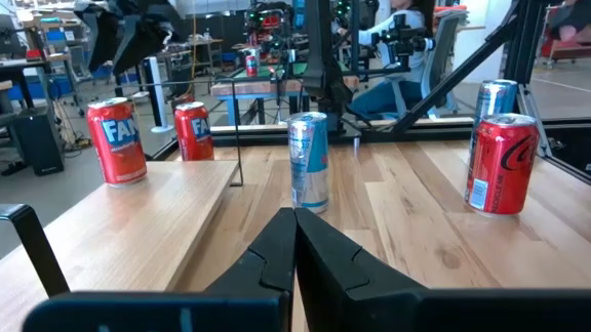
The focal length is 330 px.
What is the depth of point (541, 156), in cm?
59.3
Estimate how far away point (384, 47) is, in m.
1.982
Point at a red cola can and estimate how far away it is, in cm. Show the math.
Position in the image: (191, 115)
Edge pixels: (177, 134), (209, 129)
Apparent size = √((209 − 177)² + (134 − 129)²) = 32 px
Actual size ≈ 6.2 cm
Distance = focal length × actual size / apparent size = 330 × 6.2 / 32 = 63.9 cm
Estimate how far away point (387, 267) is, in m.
0.066
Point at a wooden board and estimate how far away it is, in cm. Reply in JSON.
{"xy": [124, 238], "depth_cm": 36.4}
